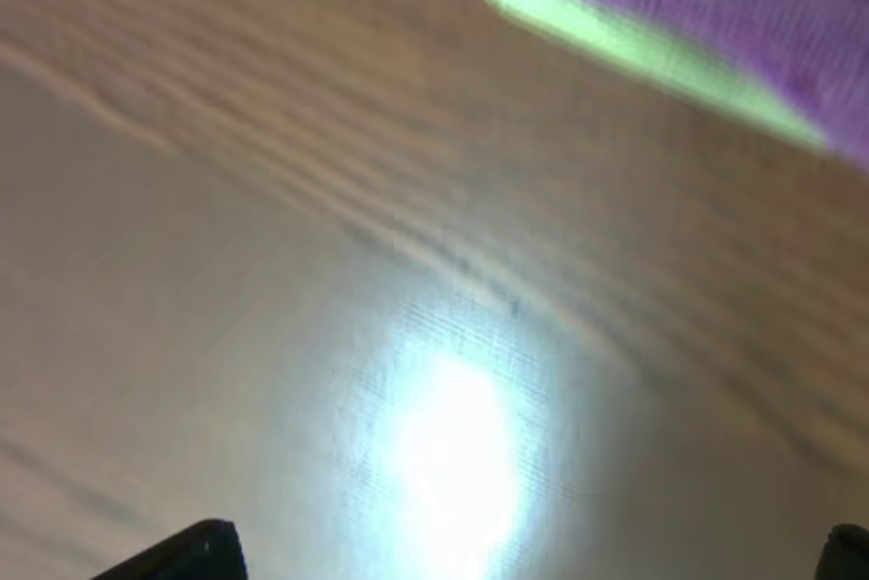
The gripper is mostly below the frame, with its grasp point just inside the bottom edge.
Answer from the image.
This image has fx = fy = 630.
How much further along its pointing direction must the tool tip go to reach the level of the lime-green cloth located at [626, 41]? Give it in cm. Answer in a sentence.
To be level with the lime-green cloth located at [626, 41], the gripper must still advance 17.8cm.
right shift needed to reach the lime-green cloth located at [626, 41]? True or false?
True
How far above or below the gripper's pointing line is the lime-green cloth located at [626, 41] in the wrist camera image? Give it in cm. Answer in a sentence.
Seen from the wrist camera, the lime-green cloth located at [626, 41] sits off the gripper axis vertically, at 6.7cm up.
